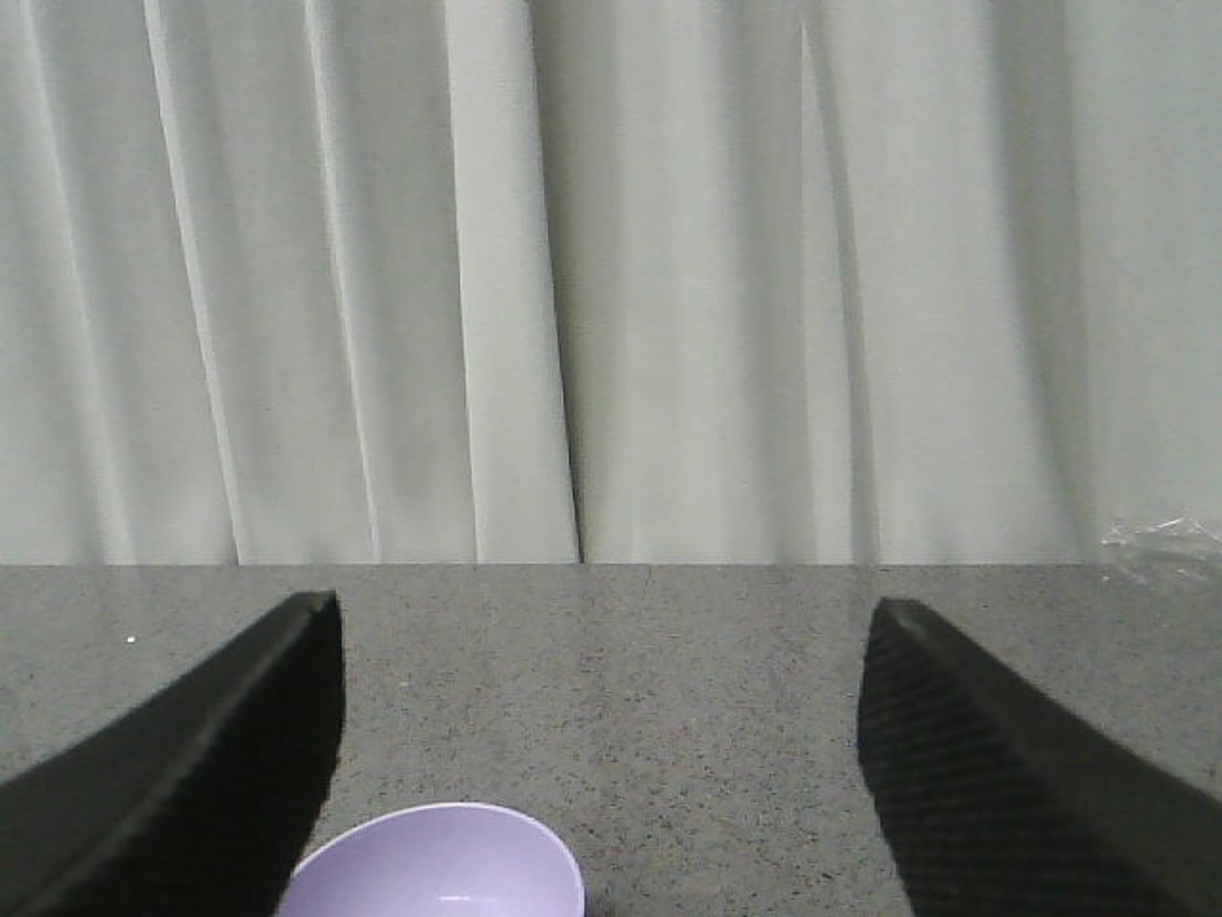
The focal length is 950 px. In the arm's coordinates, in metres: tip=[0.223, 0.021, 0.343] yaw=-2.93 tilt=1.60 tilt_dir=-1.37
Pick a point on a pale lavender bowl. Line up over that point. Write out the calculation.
Pale lavender bowl: pixel (447, 858)
Going straight down, the gripper lands: below the image
Gap right in the image ≈ -0.095 m
Gap up in the image ≈ 0.249 m
Image right, in the arm's axes = (cos(yaw), sin(yaw)) = (cos(-2.93), sin(-2.93)) = (-0.978, -0.210)
Image up, in the arm's axes = (-sin(yaw), cos(yaw)) = (0.210, -0.978)
Move = gap right × image right + gap up × image up = -0.095 × (-0.978, -0.210) + 0.249 × (0.210, -0.978) = (0.145, -0.224) m
Goal = tip + move = (0.223, 0.021) + (0.145, -0.224) = (0.368, -0.203) m
Distance to move = √(0.145² + (-0.224)²) = 0.267 m
Already lined up (within 0.02 m)? 0.267 ≥ 0.02, so no
